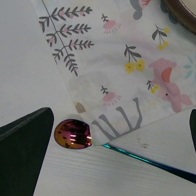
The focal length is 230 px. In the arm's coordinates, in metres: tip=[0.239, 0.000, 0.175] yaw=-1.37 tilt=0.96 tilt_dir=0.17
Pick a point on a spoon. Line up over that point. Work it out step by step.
Spoon: pixel (73, 134)
Spot straight below the gripper: (121, 108)
Offset right in the image ≈ -0.061 m
Offset up in the image ≈ -0.033 m
Image right, in the arm's axes = (cos(yaw), sin(yaw)) = (cos(-1.37), sin(-1.37)) = (0.199, -0.980)
Image up, in the arm's axes = (-sin(yaw), cos(yaw)) = (0.980, 0.199)
Move = offset right × image right + offset up × image up = -0.061 × (0.199, -0.980) + (-0.033) × (0.980, 0.199) = (-0.044, 0.053) m
Target = tip + move = (0.239, 0.000) + (-0.044, 0.053) = (0.195, 0.053) m
Length of the move = √((-0.044)² + 0.053²) = 0.069 m
Lined up before moving (within 0.02 m)? 0.069 ≥ 0.02, so no
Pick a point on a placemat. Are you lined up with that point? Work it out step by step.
Placemat: pixel (120, 59)
Spot straight below the gripper: (121, 108)
Offset right in the image ≈ -0.002 m
Offset up in the image ≈ 0.067 m
Image right, in the arm's axes = (cos(yaw), sin(yaw)) = (cos(-1.37), sin(-1.37)) = (0.199, -0.980)
Image up, in the arm's axes = (-sin(yaw), cos(yaw)) = (0.980, 0.199)
Move = offset right × image right + offset up × image up = -0.002 × (0.199, -0.980) + 0.067 × (0.980, 0.199) = (0.065, 0.015) m
Target = tip + move = (0.239, 0.000) + (0.065, 0.015) = (0.304, 0.015) m
Length of the move = √(0.065² + 0.015²) = 0.067 m
Lined up (within 0.02 m)? 0.067 ≥ 0.02, so no
